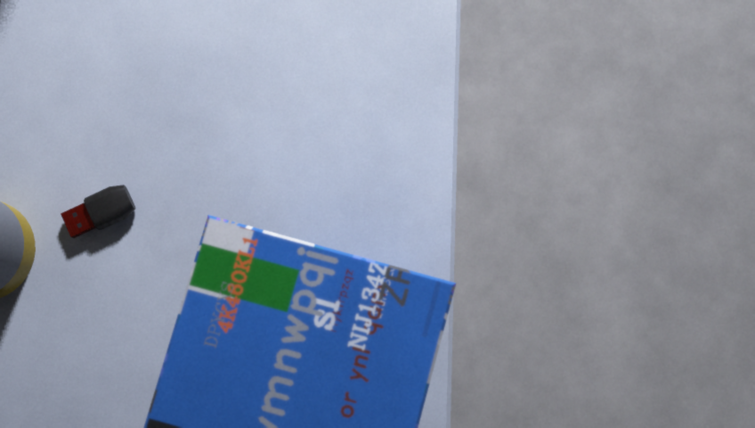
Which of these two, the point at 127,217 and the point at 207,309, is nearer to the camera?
the point at 207,309

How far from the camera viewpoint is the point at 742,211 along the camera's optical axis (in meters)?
1.109

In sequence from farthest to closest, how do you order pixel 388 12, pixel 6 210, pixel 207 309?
pixel 388 12 → pixel 6 210 → pixel 207 309

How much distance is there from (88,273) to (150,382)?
5.7cm

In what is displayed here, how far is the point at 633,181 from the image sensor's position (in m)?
1.114

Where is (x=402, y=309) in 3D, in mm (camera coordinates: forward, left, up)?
(269, -7, -26)

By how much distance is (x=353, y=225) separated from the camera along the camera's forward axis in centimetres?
45.8

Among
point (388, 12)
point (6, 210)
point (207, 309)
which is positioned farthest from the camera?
point (388, 12)

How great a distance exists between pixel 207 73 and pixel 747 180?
81.0 centimetres

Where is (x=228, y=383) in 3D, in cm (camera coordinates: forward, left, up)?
(26.6, 3.9, -4.5)

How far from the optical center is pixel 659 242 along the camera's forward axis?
3.624 feet

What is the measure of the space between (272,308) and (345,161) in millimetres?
199

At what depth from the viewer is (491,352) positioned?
1.088 meters

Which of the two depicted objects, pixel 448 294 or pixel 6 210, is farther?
pixel 6 210

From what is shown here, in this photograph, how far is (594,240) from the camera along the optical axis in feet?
3.626

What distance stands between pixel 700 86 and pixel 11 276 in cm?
88.3

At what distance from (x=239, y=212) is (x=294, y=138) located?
0.042 m

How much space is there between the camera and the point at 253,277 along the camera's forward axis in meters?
0.270

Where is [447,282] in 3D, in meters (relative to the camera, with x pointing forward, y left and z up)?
(0.270, -0.019, -0.018)

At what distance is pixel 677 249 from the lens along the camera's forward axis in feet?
3.620

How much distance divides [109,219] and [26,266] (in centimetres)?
4.2

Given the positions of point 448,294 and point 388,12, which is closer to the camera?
point 448,294

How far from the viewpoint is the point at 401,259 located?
17.93 inches
